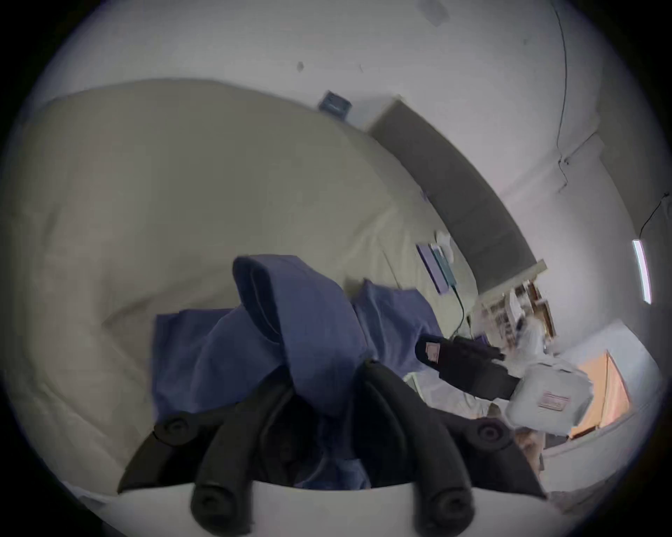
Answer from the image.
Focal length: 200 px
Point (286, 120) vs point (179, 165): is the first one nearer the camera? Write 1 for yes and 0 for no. 0
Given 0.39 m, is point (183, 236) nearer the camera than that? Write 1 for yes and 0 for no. 1
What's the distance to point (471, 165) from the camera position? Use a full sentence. The range from the camera to point (471, 165) is 0.652 m.
